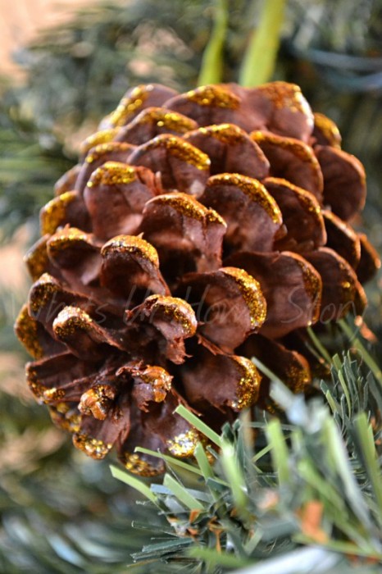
Estimate the camera's range to the glitter dipped pine cone located at (189, 262).
(1) 35.5 cm
(2) 16.2 cm
(3) 78.2 cm
(4) 7.3 cm
2
Does the surface at (105, 434) sit beyond the 7 cm mark from the camera?
(1) Yes
(2) No
1
Please estimate how far the surface at (102, 293) lies from the glitter dipped pine cone located at (189, 262).
(1) 3.0 cm
(2) 1.6 cm
(3) 5.7 cm
2
The surface at (244, 343) is how far from the camera?
(1) 66.3 cm
(2) 134.7 cm
(3) 16.1 cm
(4) 32.6 cm
3
In this photo, does the surface at (102, 293) lie less than 10 cm from the point the shot was taken from?
(1) No
(2) Yes
1
